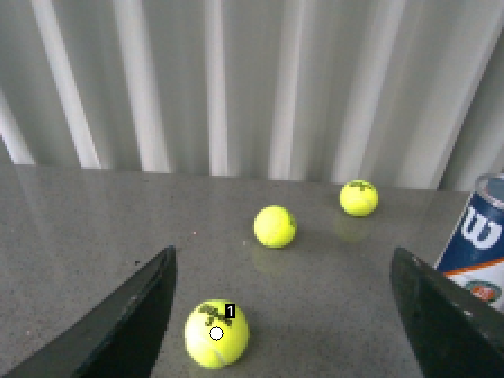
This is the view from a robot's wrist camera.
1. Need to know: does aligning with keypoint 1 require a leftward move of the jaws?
Yes
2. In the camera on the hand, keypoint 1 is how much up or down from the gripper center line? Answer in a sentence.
Jog 8.2 inches down.
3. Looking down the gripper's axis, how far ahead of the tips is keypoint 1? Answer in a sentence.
I'd say 4.9 inches.
